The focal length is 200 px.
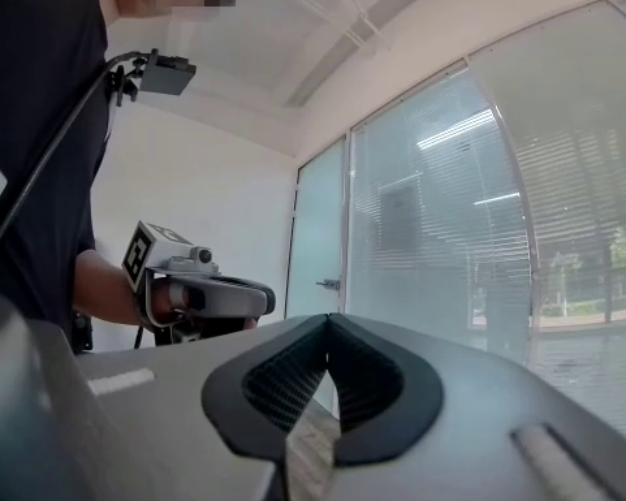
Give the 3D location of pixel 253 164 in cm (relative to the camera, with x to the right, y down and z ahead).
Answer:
(-64.8, -88.9, 191.4)

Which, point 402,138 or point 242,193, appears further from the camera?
point 242,193

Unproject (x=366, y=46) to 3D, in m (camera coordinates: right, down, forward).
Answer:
(0.486, -1.973, 1.251)

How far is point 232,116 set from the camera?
1830 mm

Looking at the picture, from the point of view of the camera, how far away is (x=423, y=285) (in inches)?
33.81

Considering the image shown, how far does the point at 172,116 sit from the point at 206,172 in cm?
78.3

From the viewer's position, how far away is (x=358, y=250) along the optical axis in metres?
1.232

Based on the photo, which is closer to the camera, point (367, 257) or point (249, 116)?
point (367, 257)

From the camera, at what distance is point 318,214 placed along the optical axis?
1.649 meters

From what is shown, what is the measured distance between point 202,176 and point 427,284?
2.007 metres

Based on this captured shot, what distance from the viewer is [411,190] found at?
0.939 meters

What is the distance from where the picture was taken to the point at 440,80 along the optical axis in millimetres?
741

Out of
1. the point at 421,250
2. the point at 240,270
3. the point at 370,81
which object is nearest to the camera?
the point at 421,250

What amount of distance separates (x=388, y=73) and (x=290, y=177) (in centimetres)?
141.5

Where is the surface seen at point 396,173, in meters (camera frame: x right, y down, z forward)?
(0.489, -0.445, 1.029)

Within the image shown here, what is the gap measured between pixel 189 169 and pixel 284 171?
0.984 metres

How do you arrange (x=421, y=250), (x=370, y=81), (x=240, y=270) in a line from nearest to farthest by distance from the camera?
(x=421, y=250) < (x=370, y=81) < (x=240, y=270)

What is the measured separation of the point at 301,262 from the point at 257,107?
1.920m

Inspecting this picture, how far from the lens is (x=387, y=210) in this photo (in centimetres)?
107.3

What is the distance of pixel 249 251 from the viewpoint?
185.1 centimetres

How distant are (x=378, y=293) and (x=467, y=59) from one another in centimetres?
145.4

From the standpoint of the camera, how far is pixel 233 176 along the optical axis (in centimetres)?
181.6
